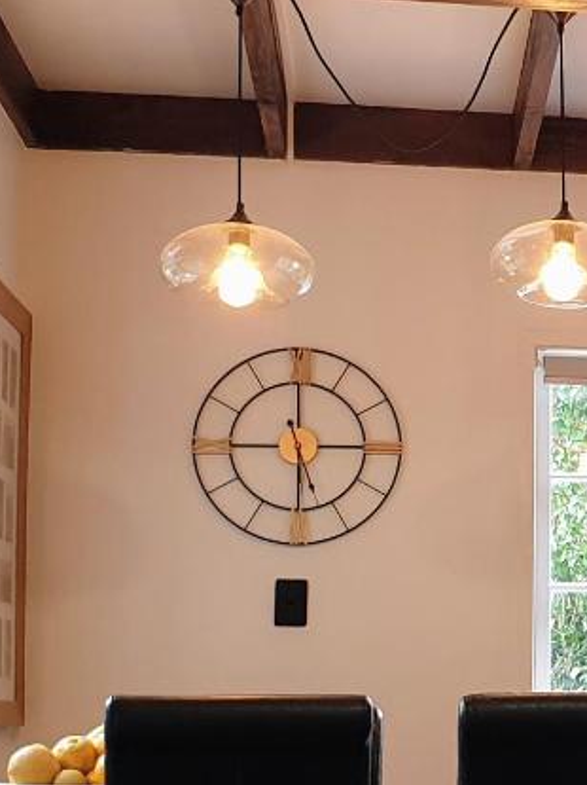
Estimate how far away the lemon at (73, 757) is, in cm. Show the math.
Opposite edges: (53, 753), (100, 753)
Real span ≈ 8.3 cm
Span in the image = 100 - 53 = 47 px
Focal length ≈ 1540 px
Distance from the camera = focal length × real span / span in the image = 1540 × 8.3 / 47 = 272.0 cm
